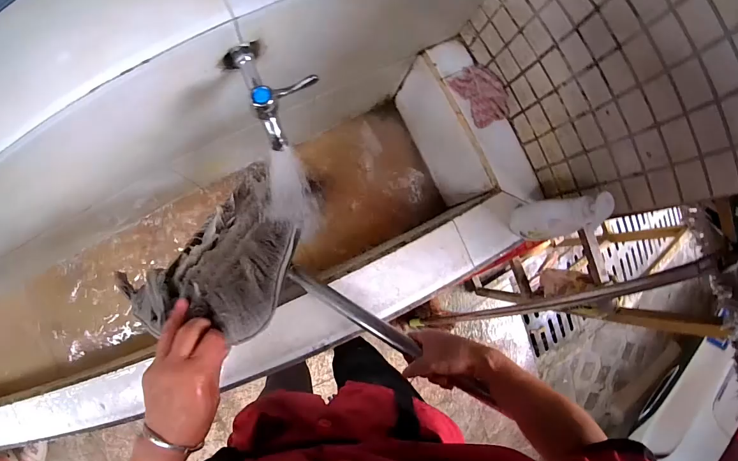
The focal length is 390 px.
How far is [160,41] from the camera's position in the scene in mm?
285

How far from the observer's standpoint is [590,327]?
159.6cm

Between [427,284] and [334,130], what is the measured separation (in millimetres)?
402

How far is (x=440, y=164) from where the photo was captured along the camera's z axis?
0.80 m

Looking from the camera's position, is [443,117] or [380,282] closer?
[380,282]

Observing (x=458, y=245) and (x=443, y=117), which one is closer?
(x=458, y=245)

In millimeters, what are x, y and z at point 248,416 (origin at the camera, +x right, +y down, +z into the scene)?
(-159, 271, 501)

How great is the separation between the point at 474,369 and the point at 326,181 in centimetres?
51.7

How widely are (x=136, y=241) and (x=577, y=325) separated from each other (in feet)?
5.63

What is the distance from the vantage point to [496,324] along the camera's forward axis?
1.45m

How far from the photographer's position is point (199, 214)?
78.7 cm

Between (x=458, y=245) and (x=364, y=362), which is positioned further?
(x=364, y=362)

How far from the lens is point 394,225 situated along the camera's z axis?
2.864 ft

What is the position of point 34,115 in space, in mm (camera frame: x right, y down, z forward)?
(-316, -108, 262)

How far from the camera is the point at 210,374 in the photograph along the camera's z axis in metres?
0.30

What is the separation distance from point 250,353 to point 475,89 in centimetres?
54.2

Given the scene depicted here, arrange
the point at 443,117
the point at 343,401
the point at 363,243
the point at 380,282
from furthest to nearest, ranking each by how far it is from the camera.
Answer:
1. the point at 363,243
2. the point at 443,117
3. the point at 380,282
4. the point at 343,401

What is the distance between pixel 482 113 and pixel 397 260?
286 mm

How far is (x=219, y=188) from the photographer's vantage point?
80.1cm

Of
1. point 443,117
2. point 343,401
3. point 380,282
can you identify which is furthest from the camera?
point 443,117

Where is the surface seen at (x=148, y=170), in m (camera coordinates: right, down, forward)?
(-0.353, -0.094, 0.555)

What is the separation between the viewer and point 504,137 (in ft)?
2.10

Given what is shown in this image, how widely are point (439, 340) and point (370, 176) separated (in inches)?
17.92
